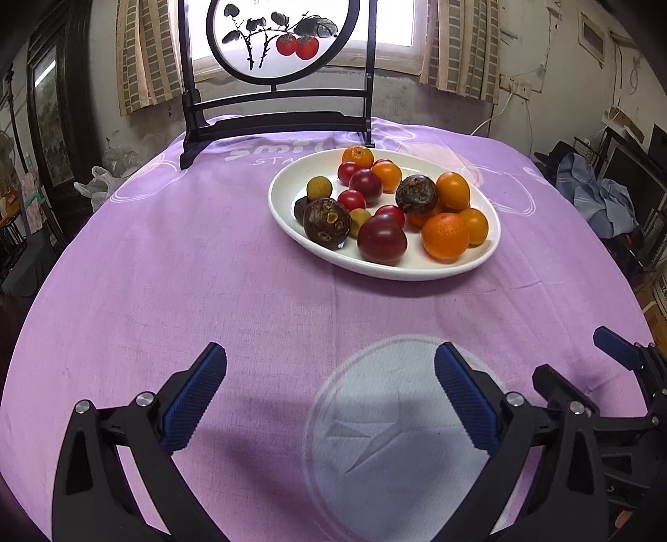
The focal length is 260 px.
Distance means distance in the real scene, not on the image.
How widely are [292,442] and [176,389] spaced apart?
0.299 ft

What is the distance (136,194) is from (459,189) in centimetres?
45.4

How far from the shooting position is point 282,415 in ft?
0.47

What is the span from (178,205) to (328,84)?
35.12 inches

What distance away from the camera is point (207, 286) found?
21.0cm

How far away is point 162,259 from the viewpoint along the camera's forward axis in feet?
0.75

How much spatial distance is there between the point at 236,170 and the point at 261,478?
0.38m

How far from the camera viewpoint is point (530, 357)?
16.3 centimetres

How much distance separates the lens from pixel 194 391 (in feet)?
0.26

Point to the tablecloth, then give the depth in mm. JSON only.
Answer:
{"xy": [207, 270], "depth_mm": 222}

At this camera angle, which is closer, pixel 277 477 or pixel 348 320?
pixel 277 477

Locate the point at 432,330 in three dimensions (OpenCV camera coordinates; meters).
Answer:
(0.080, 0.043, 0.186)

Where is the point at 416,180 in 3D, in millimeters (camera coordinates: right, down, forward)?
(83, -90, 223)

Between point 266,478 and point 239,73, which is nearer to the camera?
point 266,478

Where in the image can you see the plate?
(289, 217)

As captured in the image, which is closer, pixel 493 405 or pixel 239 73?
pixel 493 405

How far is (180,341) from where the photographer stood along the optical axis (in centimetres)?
17.2

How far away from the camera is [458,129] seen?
920mm

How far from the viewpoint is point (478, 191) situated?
0.905ft
